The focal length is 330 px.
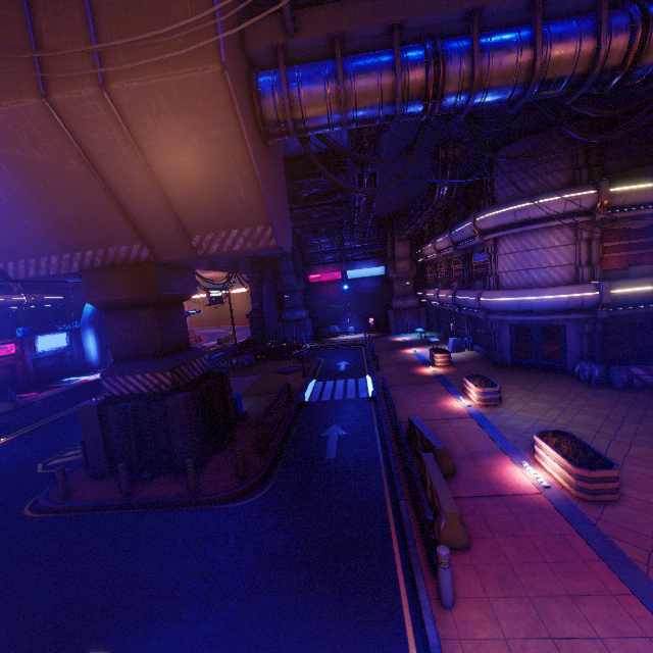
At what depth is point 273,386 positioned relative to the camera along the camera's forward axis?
21.2 m

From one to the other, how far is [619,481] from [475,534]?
3902 millimetres

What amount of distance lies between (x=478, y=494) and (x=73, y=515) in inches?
469

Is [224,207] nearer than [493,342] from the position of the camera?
Yes

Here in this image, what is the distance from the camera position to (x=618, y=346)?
55.5ft

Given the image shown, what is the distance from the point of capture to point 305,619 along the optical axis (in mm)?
6035

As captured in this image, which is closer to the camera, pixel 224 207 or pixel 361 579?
pixel 361 579

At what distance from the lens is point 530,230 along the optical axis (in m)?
17.0

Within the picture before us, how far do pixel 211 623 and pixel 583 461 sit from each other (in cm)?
916

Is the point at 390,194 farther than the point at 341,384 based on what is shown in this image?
Yes

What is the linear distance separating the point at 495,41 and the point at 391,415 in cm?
1227

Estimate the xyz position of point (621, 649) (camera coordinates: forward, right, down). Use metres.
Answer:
(4.88, 4.41, 4.82)

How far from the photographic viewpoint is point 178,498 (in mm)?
9969

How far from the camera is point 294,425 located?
49.1 ft

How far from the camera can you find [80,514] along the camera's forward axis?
10023mm

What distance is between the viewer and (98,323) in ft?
121

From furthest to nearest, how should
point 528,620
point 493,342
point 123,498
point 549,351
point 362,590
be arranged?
point 493,342
point 549,351
point 123,498
point 362,590
point 528,620

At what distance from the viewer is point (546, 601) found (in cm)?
569

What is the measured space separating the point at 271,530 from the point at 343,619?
9.95 ft

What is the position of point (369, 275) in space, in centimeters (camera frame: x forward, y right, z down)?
(3984, 529, -616)

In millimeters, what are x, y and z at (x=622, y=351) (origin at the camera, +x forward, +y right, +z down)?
(17016, 15447, 1303)

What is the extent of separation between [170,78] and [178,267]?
22.5ft

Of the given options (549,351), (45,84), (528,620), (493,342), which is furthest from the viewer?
(493,342)
